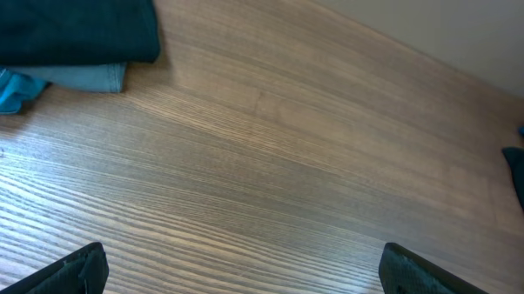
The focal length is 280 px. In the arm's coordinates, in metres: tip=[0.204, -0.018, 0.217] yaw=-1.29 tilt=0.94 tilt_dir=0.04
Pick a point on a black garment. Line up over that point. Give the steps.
Black garment: at (23, 31)
Where the gripper would land: (172, 278)
Offset right in the picture ≈ -0.169 m
Offset up in the picture ≈ 0.204 m
Picture right, in the arm's axes = (cos(yaw), sin(yaw)) = (cos(-1.29), sin(-1.29)) = (0.277, -0.961)
Picture up, in the arm's axes = (-sin(yaw), cos(yaw)) = (0.961, 0.277)
Move = offset right × picture right + offset up × picture up = -0.169 × (0.277, -0.961) + 0.204 × (0.961, 0.277) = (0.149, 0.219) m
Target = tip + move = (0.204, -0.018) + (0.149, 0.219) = (0.353, 0.201) m
Length of the move = √(0.149² + 0.219²) = 0.265 m
Already lined up (within 0.02 m)? 0.265 ≥ 0.02, so no
